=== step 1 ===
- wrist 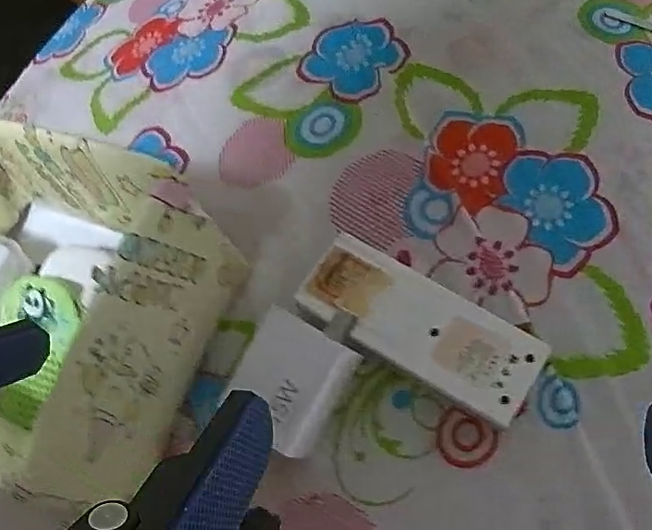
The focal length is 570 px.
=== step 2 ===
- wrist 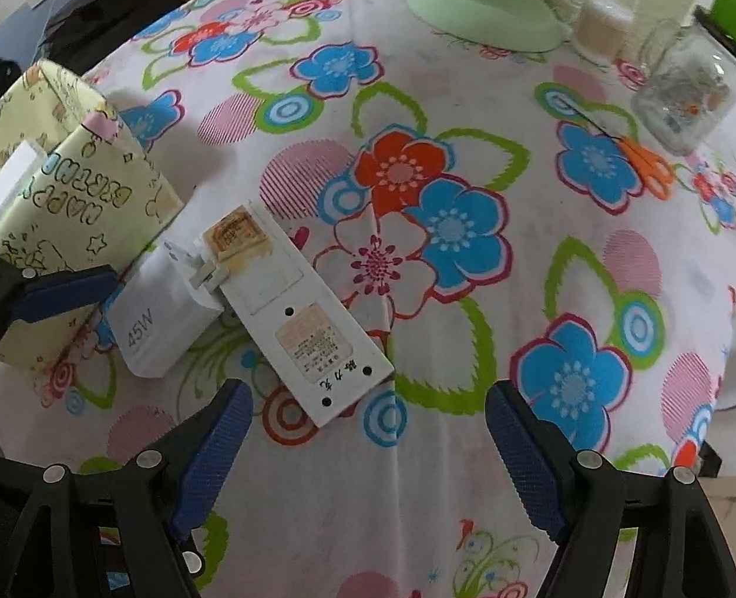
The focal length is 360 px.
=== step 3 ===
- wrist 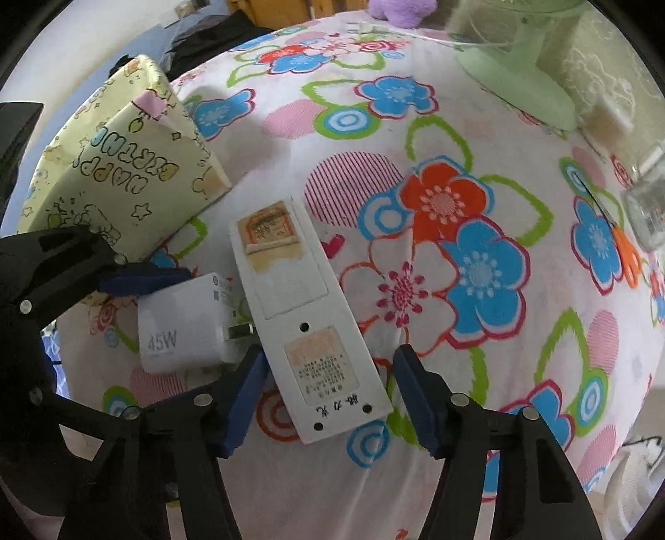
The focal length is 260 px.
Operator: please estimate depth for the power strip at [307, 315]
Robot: 113 mm
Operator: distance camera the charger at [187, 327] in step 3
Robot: 113 mm
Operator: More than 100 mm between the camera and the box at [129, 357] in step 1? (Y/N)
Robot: Y
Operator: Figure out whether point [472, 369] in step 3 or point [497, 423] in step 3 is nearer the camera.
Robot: Point [497, 423] in step 3
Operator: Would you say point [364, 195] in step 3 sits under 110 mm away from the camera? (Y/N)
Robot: N
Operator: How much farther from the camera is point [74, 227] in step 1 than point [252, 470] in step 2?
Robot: 193 mm
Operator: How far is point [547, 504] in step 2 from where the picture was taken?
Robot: 67 mm
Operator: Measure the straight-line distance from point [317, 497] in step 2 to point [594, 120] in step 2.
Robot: 340 mm
